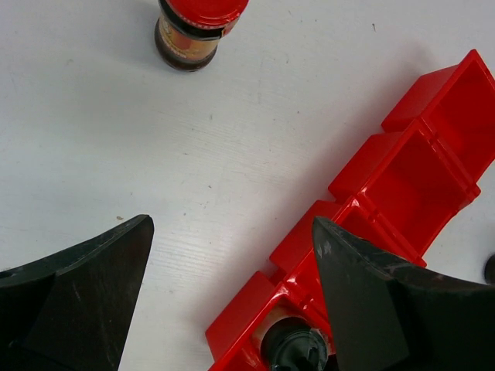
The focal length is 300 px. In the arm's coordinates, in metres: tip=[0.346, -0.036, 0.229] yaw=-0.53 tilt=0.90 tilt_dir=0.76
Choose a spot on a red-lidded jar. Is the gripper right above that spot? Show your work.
Red-lidded jar: pixel (191, 26)
Where the gripper would land: (176, 197)
Error right in the image ≈ -0.005 m, after correcting for the viewing angle (in raw pixels, the point is right of the landing spot)
Error up in the image ≈ 0.136 m
Image right, in the arm's axes = (cos(yaw), sin(yaw)) = (cos(-0.53), sin(-0.53)) = (0.863, -0.506)
Image up, in the arm's axes = (-sin(yaw), cos(yaw)) = (0.506, 0.863)
Move = error right × image right + error up × image up = -0.005 × (0.863, -0.506) + 0.136 × (0.506, 0.863) = (0.065, 0.120) m
Target = tip + move = (0.346, -0.036) + (0.065, 0.120) = (0.411, 0.084) m
Distance to move = √(0.065² + 0.120²) = 0.136 m
Lined up (within 0.02 m)? 0.136 ≥ 0.02, so no
